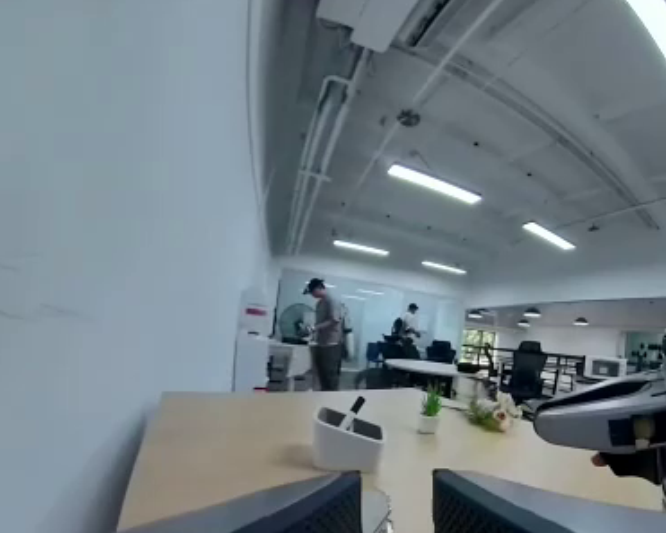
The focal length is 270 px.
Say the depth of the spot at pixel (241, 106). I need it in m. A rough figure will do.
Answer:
1.5 metres
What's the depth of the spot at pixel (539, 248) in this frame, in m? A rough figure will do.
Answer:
4.6 metres
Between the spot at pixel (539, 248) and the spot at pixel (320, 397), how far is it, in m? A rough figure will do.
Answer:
5.7 metres
